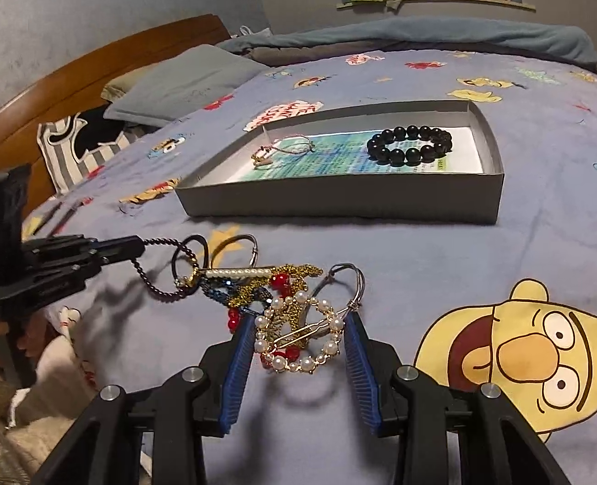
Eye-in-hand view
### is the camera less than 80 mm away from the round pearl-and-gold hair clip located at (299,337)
no

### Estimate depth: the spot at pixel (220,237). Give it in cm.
roughly 24.7 cm

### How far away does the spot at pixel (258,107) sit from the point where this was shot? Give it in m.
roughly 0.625 m

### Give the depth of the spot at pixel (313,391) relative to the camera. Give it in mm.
roughly 131 mm

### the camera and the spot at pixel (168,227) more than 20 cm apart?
yes

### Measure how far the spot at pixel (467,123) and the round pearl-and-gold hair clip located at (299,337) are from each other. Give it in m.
roughly 0.297 m

